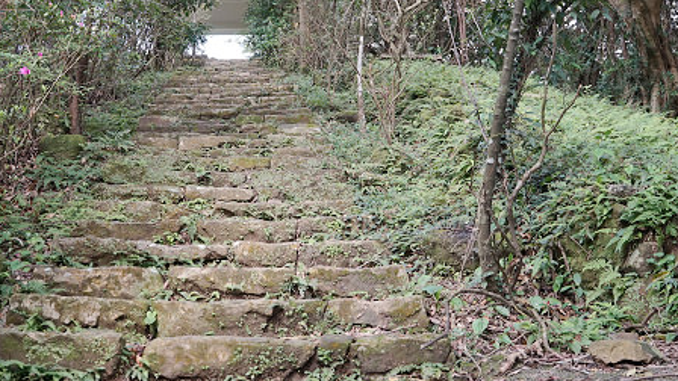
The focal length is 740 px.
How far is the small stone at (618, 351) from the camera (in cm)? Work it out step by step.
Opposite edges: (587, 351), (657, 351)
True size ≈ 31.7 cm
Size in the image = 657 − 587 = 70 px
Distance from the camera = focal length × true size / size in the image = 740 × 31.7 / 70 = 335.1 cm
